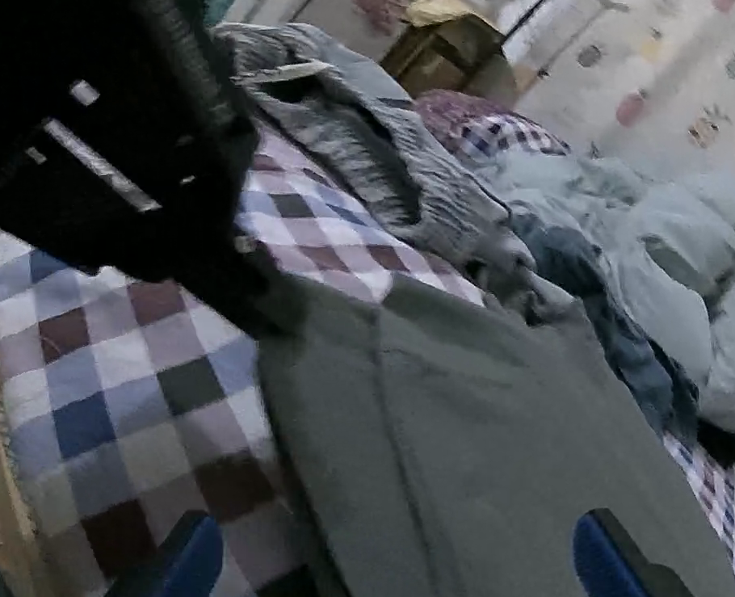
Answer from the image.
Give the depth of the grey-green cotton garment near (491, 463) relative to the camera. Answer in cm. 18.9
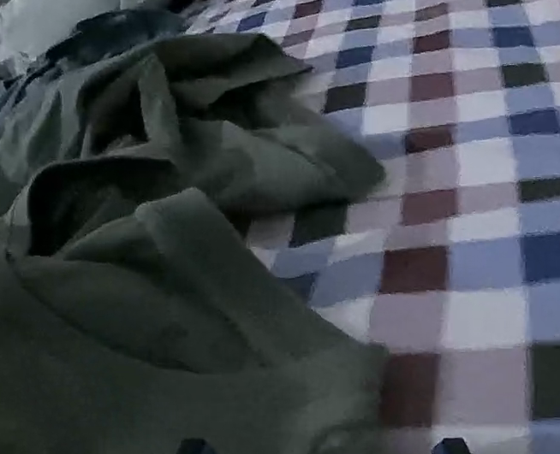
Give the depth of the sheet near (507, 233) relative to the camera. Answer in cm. 17.0
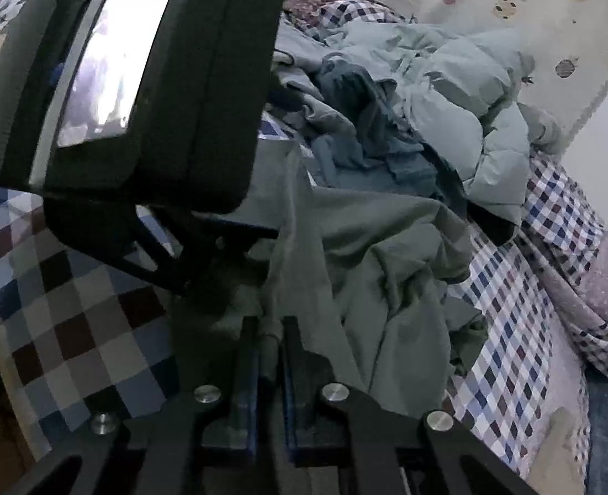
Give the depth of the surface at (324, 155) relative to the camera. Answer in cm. 37.8
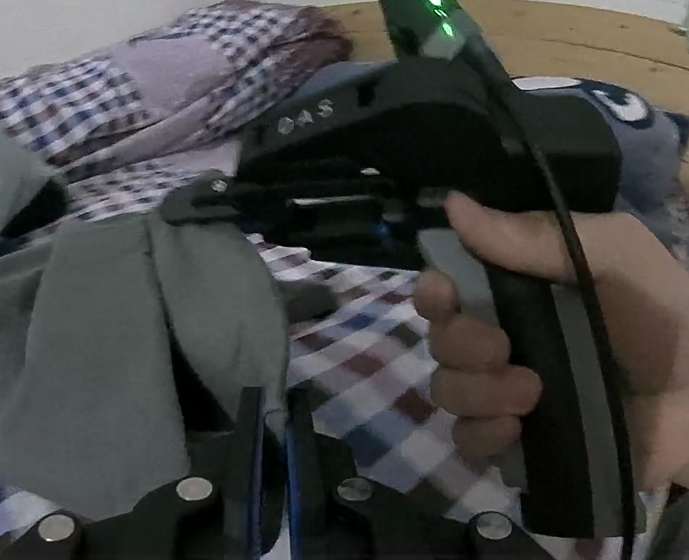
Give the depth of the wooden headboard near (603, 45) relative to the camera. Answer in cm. 76.0
